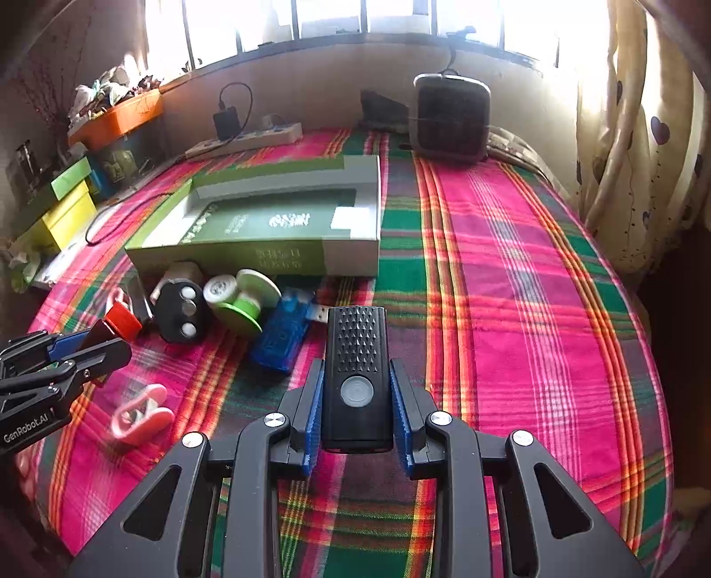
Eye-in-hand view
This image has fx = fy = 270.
Prompt: Could you check if the surface at x=386, y=438 is closer to the camera than 5.2 in?
Response: yes

Prompt: Range to the surface at x=513, y=348? (in inches) Tell me briefly.
Response: The depth of the surface at x=513, y=348 is 6 in.

Prompt: At what distance from the camera does the surface at x=485, y=331 appear? (in inches) Tell me briefly.
Response: The z-distance from the camera to the surface at x=485, y=331 is 6 in.

Prompt: How far is it from the surface at x=386, y=438 over to the surface at x=559, y=168? (in inches) Tell me briefly.
Response: A string stretched from the surface at x=386, y=438 to the surface at x=559, y=168 would measure 27 in.

